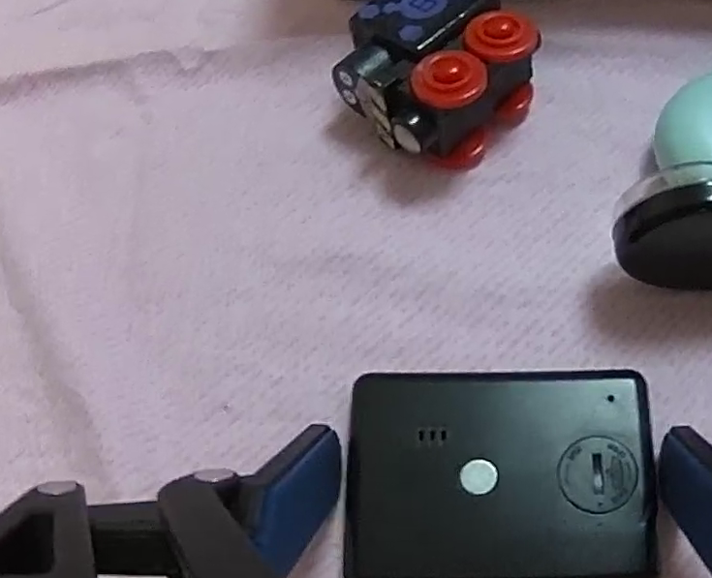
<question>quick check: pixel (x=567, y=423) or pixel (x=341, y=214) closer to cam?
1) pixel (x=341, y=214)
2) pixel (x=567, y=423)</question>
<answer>2)</answer>
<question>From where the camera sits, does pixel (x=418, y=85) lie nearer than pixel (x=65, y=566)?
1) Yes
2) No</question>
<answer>2)</answer>
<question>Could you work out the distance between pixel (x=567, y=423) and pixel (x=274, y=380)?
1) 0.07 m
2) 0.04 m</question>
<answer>1)</answer>
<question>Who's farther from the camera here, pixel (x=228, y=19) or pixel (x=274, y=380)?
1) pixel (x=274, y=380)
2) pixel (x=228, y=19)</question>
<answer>2)</answer>
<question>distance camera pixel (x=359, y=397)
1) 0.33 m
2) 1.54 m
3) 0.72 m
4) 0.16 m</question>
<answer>4)</answer>
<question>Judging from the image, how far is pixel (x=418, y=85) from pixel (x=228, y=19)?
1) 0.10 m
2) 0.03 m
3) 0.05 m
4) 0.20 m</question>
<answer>1)</answer>
